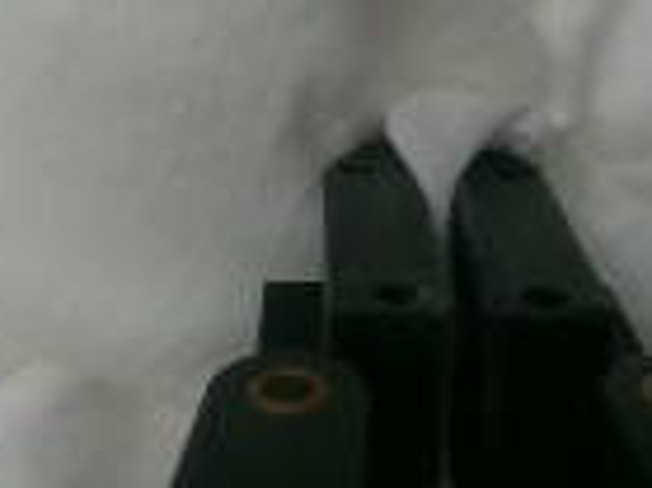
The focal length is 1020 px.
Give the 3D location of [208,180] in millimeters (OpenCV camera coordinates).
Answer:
(-13, -7, 116)

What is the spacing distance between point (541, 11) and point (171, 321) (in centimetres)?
5.6

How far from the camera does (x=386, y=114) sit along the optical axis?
11.8 cm

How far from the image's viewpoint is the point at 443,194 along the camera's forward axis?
9.9 centimetres

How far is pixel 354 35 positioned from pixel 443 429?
5.4 centimetres

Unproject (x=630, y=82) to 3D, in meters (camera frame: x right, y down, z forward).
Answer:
(0.034, -0.018, 0.112)

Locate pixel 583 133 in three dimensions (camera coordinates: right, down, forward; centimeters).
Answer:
(2.9, -1.2, 11.4)

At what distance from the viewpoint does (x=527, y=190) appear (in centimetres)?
9.6

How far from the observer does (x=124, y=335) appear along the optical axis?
0.113 m

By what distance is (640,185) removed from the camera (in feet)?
0.366

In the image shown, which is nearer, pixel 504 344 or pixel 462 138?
pixel 504 344

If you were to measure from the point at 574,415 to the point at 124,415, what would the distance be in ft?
0.187

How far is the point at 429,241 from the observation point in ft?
0.284

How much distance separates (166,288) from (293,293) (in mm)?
29

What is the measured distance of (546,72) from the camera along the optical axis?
116mm

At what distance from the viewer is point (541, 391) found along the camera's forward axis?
0.076m

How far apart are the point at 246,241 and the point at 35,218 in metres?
0.025

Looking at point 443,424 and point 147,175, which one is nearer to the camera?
point 443,424

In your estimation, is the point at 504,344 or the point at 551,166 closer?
the point at 504,344

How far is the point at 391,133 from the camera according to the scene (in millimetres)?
112
